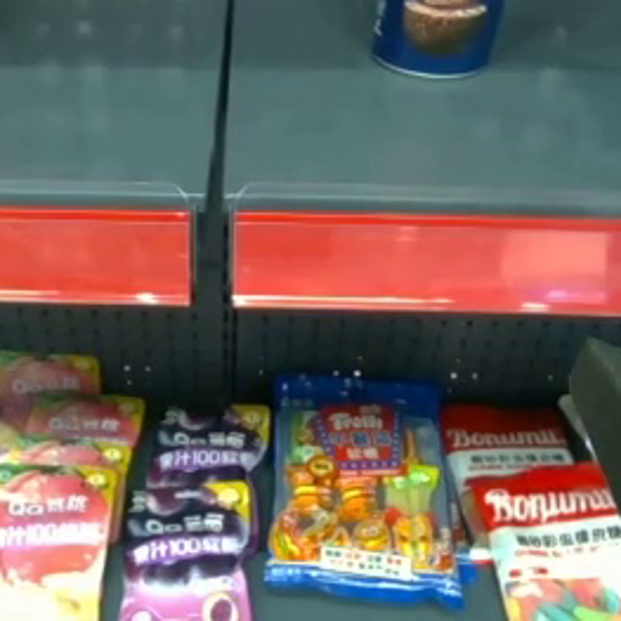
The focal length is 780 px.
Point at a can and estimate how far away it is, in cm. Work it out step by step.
Position in the image: (454, 41)
Edges: (376, 18), (499, 18)
Apparent size = 499 - 376 = 123 px
Physical size ≈ 6.3 cm
Depth = focal length × physical size / apparent size = 780 × 6.3 / 123 = 40.0 cm
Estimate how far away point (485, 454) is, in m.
0.719
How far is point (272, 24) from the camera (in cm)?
46.9
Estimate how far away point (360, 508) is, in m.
0.663
